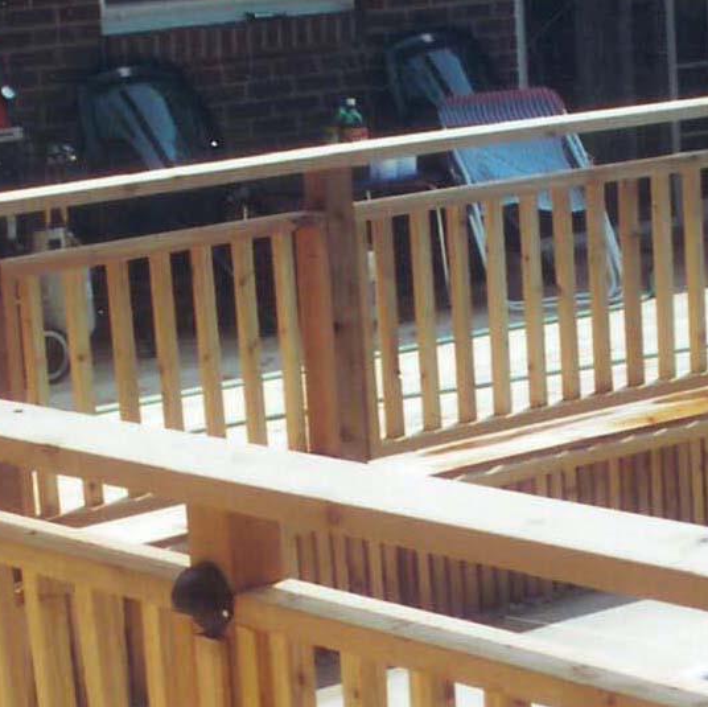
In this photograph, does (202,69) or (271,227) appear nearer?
(271,227)

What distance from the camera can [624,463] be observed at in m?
6.73

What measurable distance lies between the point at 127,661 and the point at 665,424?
5.55 ft

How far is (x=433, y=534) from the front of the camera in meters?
2.39

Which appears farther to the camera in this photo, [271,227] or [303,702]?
[271,227]

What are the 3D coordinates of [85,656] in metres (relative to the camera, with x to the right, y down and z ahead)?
(-0.32, 0.36, 3.08)

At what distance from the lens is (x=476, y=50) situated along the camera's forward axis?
10281 mm

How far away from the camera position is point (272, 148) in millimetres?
9996

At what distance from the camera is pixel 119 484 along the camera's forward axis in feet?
9.16

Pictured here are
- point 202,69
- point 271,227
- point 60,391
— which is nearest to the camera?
point 271,227

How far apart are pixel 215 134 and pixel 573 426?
3.11 meters

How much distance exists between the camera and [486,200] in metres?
6.42

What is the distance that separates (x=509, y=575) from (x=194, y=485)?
3.94m

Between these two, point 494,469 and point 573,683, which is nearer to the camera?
point 573,683

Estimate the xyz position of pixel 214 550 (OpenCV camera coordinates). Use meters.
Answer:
(-0.15, 0.21, 2.75)

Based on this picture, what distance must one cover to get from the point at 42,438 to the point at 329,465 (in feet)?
1.27

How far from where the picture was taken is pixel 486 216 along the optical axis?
668cm

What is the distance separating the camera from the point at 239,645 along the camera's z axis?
2.75 meters

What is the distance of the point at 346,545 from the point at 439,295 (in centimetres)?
398

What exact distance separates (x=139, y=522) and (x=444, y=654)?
3632 mm

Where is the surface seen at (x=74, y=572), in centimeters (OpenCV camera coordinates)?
(-32, 25, 297)

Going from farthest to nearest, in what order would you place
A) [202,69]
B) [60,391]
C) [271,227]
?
[202,69]
[60,391]
[271,227]

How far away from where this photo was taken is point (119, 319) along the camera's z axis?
18.7 ft
